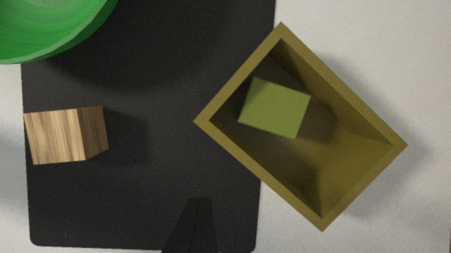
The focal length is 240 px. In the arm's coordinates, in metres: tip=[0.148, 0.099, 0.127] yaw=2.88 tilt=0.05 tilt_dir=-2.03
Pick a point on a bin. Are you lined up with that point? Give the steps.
Bin: pixel (324, 140)
Where the gripper would land: (209, 145)
Offset right in the picture ≈ 0.111 m
Offset up in the picture ≈ 0.005 m
Picture right, in the arm's axes = (cos(yaw), sin(yaw)) = (cos(2.88), sin(2.88)) = (-0.966, 0.259)
Picture up, in the arm's axes = (-sin(yaw), cos(yaw)) = (-0.259, -0.966)
Move = offset right × picture right + offset up × picture up = 0.111 × (-0.966, 0.259) + 0.005 × (-0.259, -0.966) = (-0.109, 0.024) m
Goal = tip + move = (0.148, 0.099) + (-0.109, 0.024) = (0.039, 0.123) m
Length of the move = √((-0.109)² + 0.024²) = 0.112 m
Lined up (within 0.02 m)? 0.112 ≥ 0.02, so no
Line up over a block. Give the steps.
Block: pixel (272, 107)
Where the gripper would land: (209, 145)
Offset right in the picture ≈ 0.051 m
Offset up in the picture ≈ 0.038 m
Picture right, in the arm's axes = (cos(yaw), sin(yaw)) = (cos(2.88), sin(2.88)) = (-0.966, 0.259)
Picture up, in the arm's axes = (-sin(yaw), cos(yaw)) = (-0.259, -0.966)
Move = offset right × picture right + offset up × picture up = 0.051 × (-0.966, 0.259) + 0.038 × (-0.259, -0.966) = (-0.059, -0.023) m
Goal = tip + move = (0.148, 0.099) + (-0.059, -0.023) = (0.089, 0.076) m
Length of the move = √((-0.059)² + (-0.023)²) = 0.063 m
Lined up before the move (within 0.02 m)? 0.063 ≥ 0.02, so no
